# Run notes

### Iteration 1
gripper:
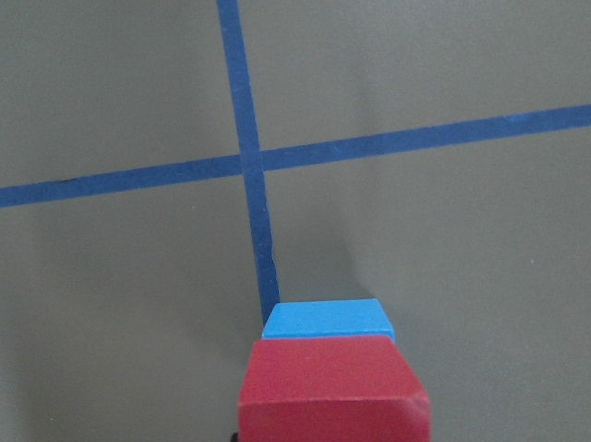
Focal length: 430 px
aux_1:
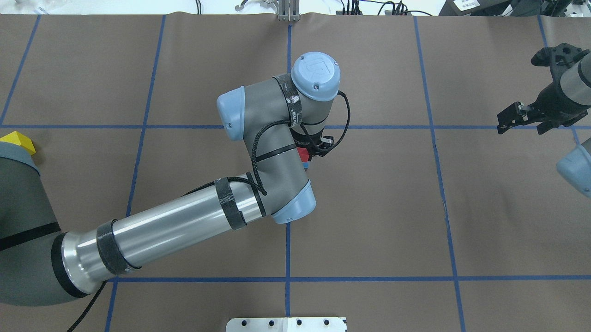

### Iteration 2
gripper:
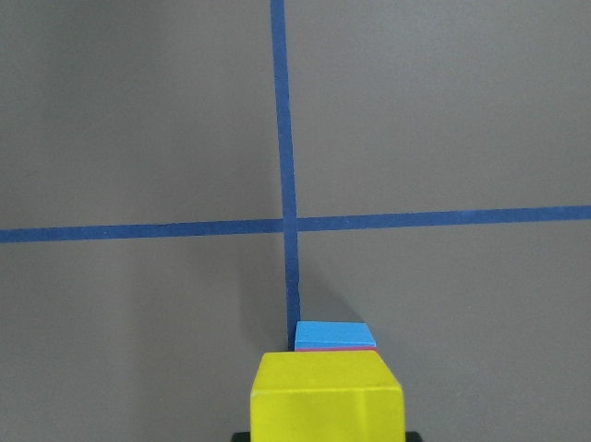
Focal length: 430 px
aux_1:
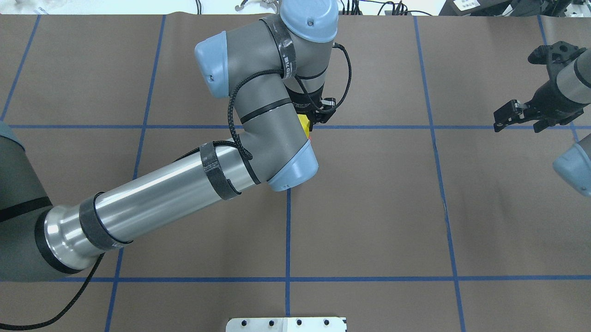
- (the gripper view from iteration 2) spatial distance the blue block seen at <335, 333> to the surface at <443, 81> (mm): 194
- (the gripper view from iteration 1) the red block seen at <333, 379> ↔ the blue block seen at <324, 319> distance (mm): 48
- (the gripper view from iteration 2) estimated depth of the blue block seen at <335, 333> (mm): 286
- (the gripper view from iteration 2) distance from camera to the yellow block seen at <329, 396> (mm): 144
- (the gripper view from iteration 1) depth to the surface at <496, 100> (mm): 201
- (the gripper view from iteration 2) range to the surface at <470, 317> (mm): 310
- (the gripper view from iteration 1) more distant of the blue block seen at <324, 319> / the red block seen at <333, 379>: blue block
